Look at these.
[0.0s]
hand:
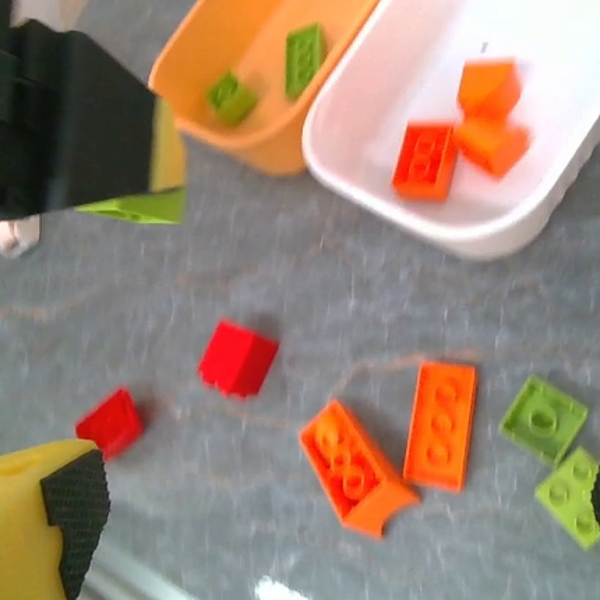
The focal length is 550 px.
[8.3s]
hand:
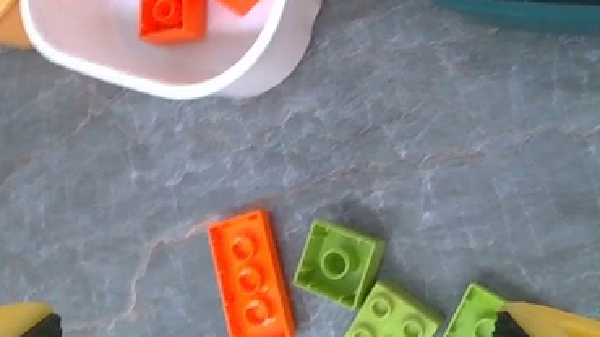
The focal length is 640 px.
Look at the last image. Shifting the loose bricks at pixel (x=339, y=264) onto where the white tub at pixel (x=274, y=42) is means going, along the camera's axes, 0.030 m to the left, 0.103 m up and 0.008 m back.
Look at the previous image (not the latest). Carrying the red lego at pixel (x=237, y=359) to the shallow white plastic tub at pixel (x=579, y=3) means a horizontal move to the right in the frame.
